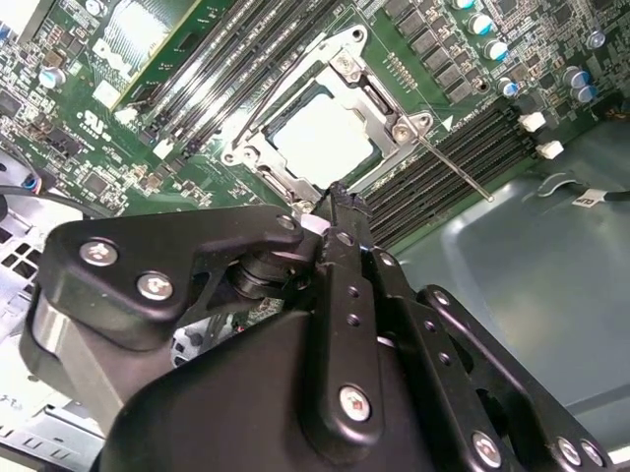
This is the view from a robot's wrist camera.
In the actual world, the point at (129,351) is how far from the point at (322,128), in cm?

16.1

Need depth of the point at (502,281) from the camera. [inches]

7.5

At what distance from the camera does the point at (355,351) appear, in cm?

7.4

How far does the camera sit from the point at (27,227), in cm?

27.4

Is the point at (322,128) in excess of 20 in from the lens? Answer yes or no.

no

